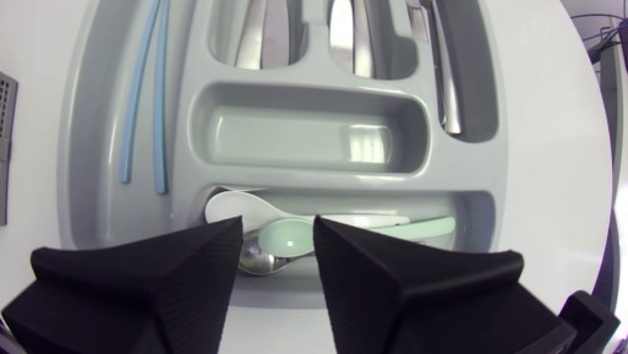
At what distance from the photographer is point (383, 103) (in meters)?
0.151

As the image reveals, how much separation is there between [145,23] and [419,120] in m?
0.207

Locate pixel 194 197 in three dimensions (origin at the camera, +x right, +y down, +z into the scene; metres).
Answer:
(-0.058, 0.011, 0.127)

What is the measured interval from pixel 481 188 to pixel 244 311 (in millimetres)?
170

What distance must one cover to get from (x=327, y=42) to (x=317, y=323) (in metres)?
0.175

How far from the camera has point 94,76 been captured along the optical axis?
0.420 ft

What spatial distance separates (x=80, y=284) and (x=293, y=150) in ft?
0.459

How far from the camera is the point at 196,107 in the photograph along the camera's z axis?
12.6 centimetres

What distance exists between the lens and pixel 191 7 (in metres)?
0.168

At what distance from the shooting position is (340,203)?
173mm

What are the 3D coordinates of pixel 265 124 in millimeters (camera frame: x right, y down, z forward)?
(-29, -31, 161)

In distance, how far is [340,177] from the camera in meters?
0.138

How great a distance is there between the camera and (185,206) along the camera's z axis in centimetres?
12.6

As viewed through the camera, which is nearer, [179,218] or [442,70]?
[179,218]

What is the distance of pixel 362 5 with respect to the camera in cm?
18.4

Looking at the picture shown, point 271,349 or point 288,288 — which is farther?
point 271,349

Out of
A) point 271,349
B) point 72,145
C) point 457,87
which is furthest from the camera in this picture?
point 457,87

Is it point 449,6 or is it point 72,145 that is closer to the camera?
point 72,145

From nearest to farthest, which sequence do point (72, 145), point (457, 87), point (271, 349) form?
point (72, 145) < point (271, 349) < point (457, 87)

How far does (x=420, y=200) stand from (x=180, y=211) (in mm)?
149

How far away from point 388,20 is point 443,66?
0.190 ft

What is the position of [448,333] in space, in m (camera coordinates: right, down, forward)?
(0.024, 0.027, 0.038)

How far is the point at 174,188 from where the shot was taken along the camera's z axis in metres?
0.125
